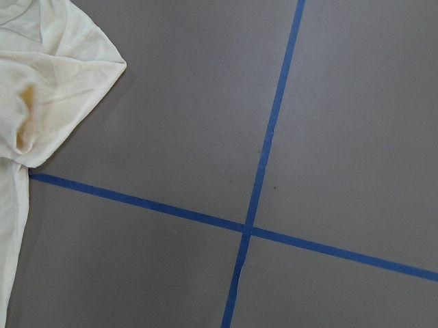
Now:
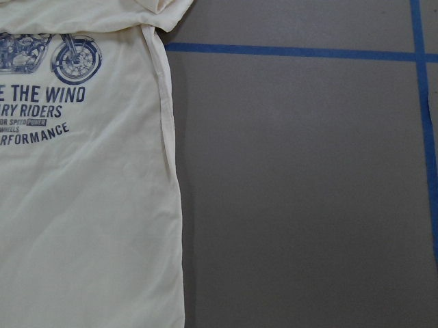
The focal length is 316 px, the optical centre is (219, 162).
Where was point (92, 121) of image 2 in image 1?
out of view
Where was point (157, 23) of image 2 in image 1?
[23, 162]
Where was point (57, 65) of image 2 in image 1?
out of view
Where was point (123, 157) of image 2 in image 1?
out of view
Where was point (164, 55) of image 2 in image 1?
[25, 191]
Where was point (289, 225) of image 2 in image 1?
out of view
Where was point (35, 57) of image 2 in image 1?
out of view
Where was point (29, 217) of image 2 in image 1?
out of view
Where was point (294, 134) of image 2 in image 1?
[120, 281]
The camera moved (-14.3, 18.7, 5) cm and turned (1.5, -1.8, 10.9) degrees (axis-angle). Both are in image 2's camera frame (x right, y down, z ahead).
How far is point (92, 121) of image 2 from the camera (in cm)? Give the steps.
In image 1: out of view, so can't triangulate
Depth by eye ≈ 30.6 cm
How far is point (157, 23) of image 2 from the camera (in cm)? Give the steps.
In image 1: (23, 162)
Lens distortion: small
Corrected for the turn = (23, 162) rotated by (-1.5, 1.8, -10.9) degrees = (40, 206)
Parallax in y = 206 - 23 = 183 px
Pixels from centre = 206 - 162 = 44 px
Depth = (focal length · move down - pixels from centre · move ahead) / parallax = (316 · 18.7 - 44 · 5) / 183 = (5909.2 - 220) / 183 = 5689.2 / 183 = 31.1 cm
